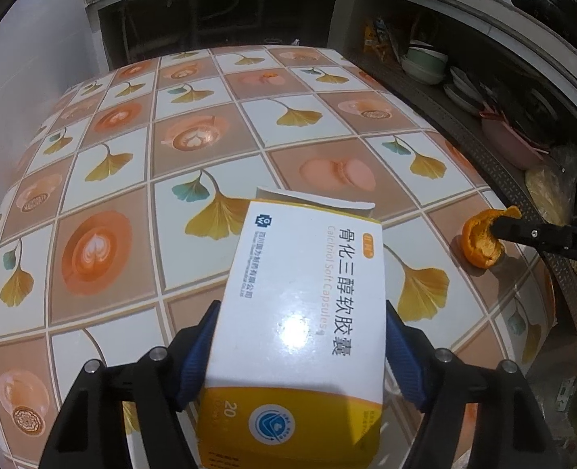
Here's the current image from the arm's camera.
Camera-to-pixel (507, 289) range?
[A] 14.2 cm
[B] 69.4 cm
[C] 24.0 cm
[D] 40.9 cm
[A]
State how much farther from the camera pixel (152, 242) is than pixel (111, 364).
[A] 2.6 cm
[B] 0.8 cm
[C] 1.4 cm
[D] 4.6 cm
[D]
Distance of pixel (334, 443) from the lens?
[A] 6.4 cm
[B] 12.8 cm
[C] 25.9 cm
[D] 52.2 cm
[A]
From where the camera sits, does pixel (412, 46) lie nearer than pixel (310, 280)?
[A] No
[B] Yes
[A]
